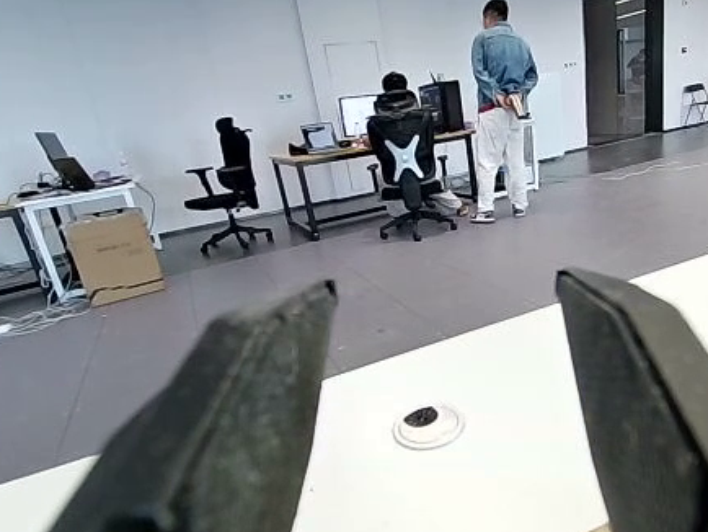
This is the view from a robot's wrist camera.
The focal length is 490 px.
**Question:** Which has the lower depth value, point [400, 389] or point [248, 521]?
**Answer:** Point [248, 521].

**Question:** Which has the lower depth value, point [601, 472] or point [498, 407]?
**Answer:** Point [601, 472].

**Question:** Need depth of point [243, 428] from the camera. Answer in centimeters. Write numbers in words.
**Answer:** Seven centimetres.

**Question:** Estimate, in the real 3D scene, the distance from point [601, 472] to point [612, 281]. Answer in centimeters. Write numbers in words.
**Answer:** Three centimetres.

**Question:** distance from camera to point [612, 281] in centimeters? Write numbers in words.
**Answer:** Eight centimetres.

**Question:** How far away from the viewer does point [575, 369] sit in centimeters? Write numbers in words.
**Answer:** Eight centimetres.

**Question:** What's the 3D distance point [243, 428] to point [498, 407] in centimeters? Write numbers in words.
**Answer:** Thirty-eight centimetres.

